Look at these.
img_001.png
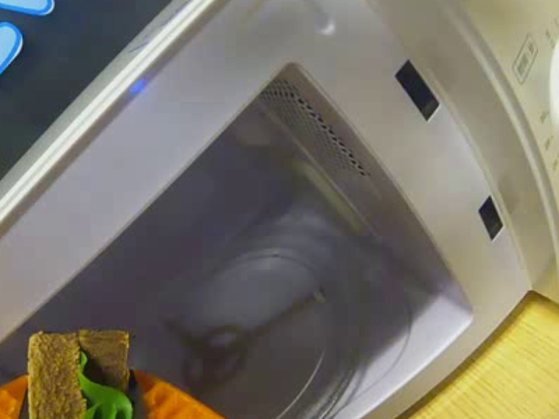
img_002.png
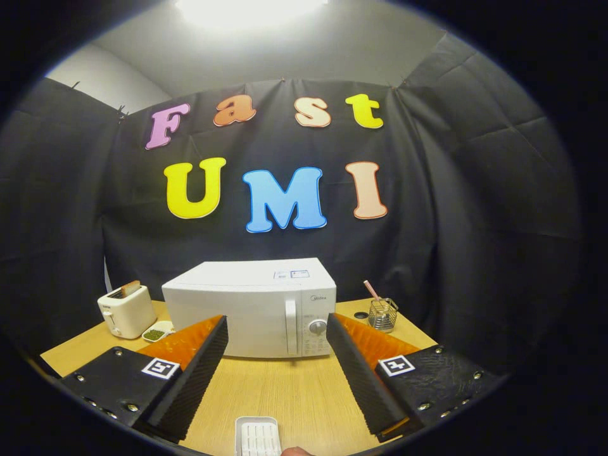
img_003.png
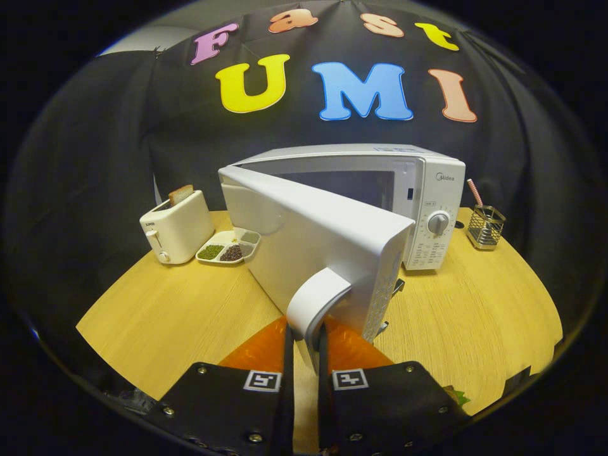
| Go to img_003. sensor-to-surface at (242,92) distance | 60.9 centimetres |
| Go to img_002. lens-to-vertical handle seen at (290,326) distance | 38.2 centimetres |
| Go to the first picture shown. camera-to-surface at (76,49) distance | 45.4 centimetres |
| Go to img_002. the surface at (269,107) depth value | 86.0 centimetres |
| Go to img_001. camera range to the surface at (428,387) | 22.4 centimetres |
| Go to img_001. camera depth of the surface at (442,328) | 22.4 centimetres |
